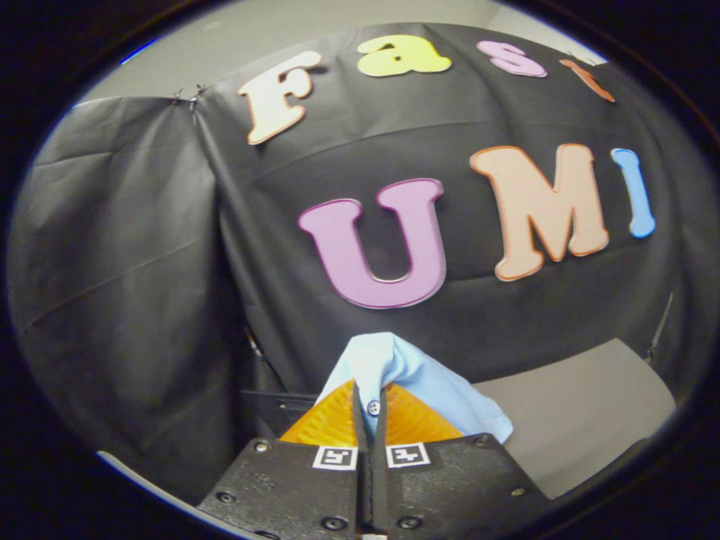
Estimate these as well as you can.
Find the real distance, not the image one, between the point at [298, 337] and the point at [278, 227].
33.1 centimetres.

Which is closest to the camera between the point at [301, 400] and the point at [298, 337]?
The point at [301, 400].

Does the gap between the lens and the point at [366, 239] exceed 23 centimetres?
Yes.

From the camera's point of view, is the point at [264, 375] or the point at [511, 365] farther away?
The point at [264, 375].

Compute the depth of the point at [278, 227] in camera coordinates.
56.6 centimetres.

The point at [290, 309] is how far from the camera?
61.4 centimetres.

